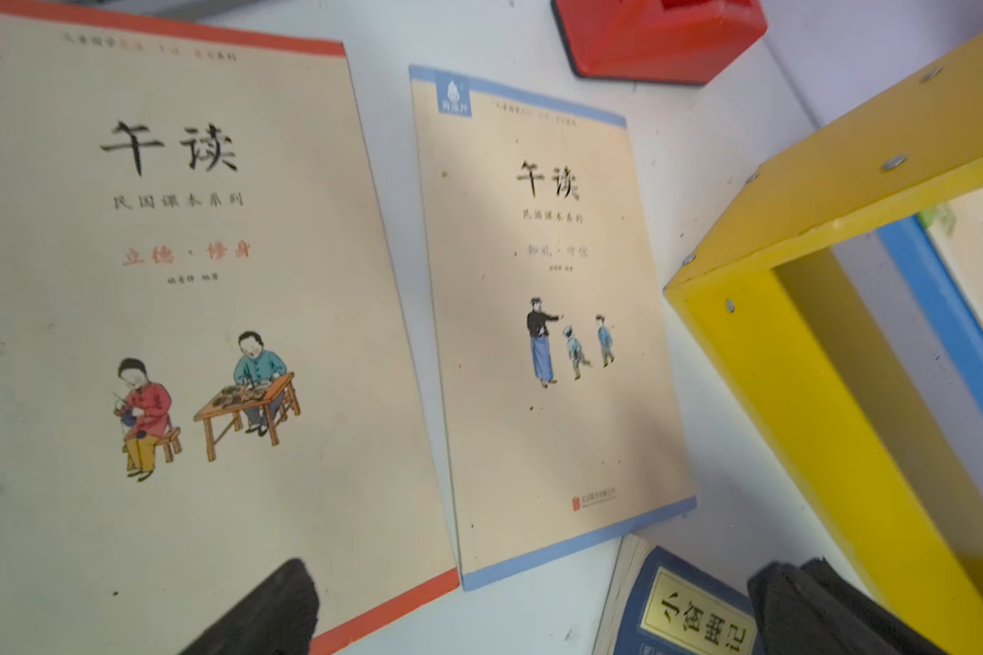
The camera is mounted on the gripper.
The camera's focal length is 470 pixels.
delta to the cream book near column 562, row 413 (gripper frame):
right: 12 mm, down: 79 mm, forward: 154 mm
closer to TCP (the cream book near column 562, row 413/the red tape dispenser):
cream book
